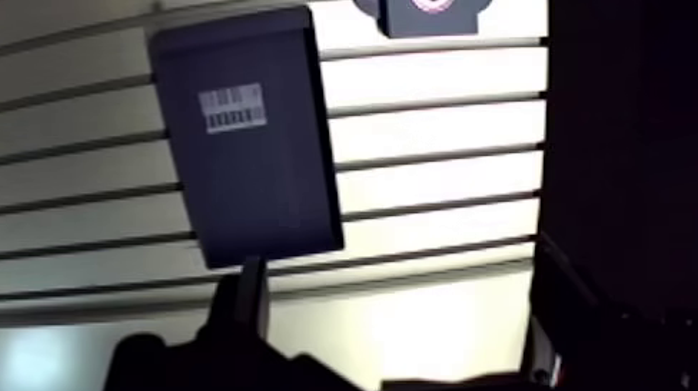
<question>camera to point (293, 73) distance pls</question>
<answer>About 43.5 centimetres</answer>
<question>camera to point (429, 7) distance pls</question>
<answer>About 40.8 centimetres</answer>
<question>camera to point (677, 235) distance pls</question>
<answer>About 182.0 centimetres</answer>
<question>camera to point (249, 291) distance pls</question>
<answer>About 14.0 centimetres</answer>
